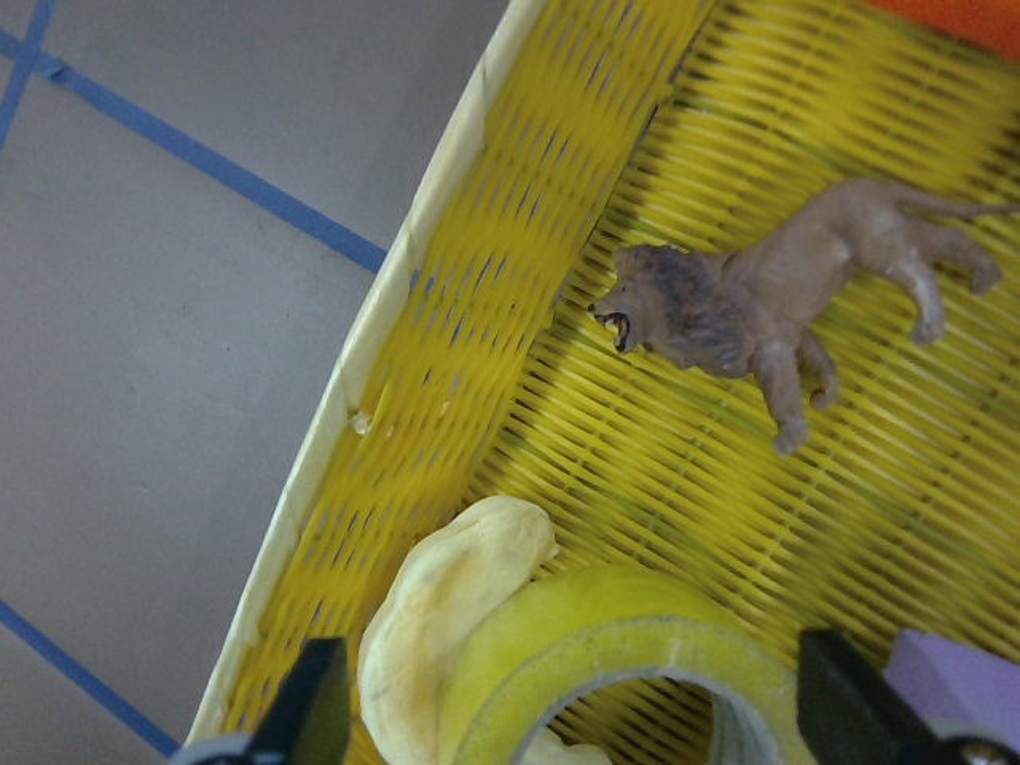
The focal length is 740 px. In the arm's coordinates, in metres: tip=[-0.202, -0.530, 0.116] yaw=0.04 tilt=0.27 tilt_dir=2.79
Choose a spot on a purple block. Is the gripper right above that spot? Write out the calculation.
Purple block: pixel (950, 681)
Spot straight below the gripper: (609, 569)
Offset right in the picture: about 0.093 m
Offset up in the picture: about -0.026 m
Picture right, in the arm's axes = (cos(yaw), sin(yaw)) = (cos(0.04), sin(0.04)) = (0.999, 0.040)
Picture up, in the arm's axes = (-sin(yaw), cos(yaw)) = (-0.040, 0.999)
Move = offset right * picture right + offset up * picture up = 0.093 * (0.999, 0.040) + (-0.026) * (-0.040, 0.999) = (0.094, -0.022) m
Goal = tip + move = (-0.202, -0.530) + (0.094, -0.022) = (-0.108, -0.552) m
Distance to move = sqrt(0.094^2 + (-0.022)^2) = 0.097 m
Lined up (within 0.02 m)? 0.097 >= 0.02, so no
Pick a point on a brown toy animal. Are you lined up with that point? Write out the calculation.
Brown toy animal: pixel (730, 314)
Spot straight below the gripper: (609, 569)
Offset right in the picture: about 0.037 m
Offset up in the picture: about 0.077 m
Picture right, in the arm's axes = (cos(yaw), sin(yaw)) = (cos(0.04), sin(0.04)) = (0.999, 0.040)
Picture up, in the arm's axes = (-sin(yaw), cos(yaw)) = (-0.040, 0.999)
Move = offset right * picture right + offset up * picture up = 0.037 * (0.999, 0.040) + 0.077 * (-0.040, 0.999) = (0.034, 0.078) m
Goal = tip + move = (-0.202, -0.530) + (0.034, 0.078) = (-0.168, -0.452) m
Distance to move = sqrt(0.034^2 + 0.078^2) = 0.085 m
Lined up (within 0.02 m)? 0.085 >= 0.02, so no
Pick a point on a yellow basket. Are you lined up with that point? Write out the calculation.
Yellow basket: pixel (614, 123)
Spot straight below the gripper: (609, 569)
Offset right in the picture: about 0.005 m
Offset up in the picture: about 0.139 m
Picture right, in the arm's axes = (cos(yaw), sin(yaw)) = (cos(0.04), sin(0.04)) = (0.999, 0.040)
Picture up, in the arm's axes = (-sin(yaw), cos(yaw)) = (-0.040, 0.999)
Move = offset right * picture right + offset up * picture up = 0.005 * (0.999, 0.040) + 0.139 * (-0.040, 0.999) = (-0.001, 0.139) m
Goal = tip + move = (-0.202, -0.530) + (-0.001, 0.139) = (-0.203, -0.391) m
Distance to move = sqrt((-0.001)^2 + 0.139^2) = 0.139 m
Lined up (within 0.02 m)? 0.139 >= 0.02, so no
